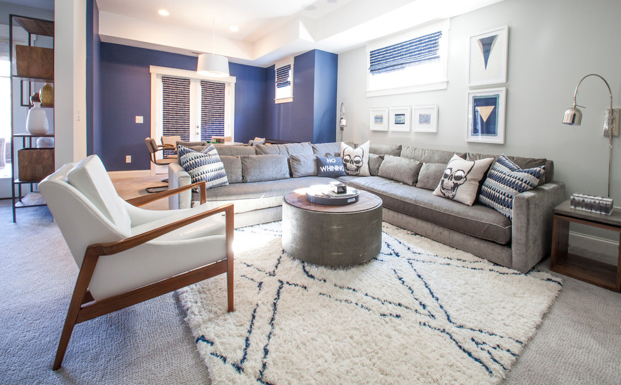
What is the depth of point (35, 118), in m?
3.527
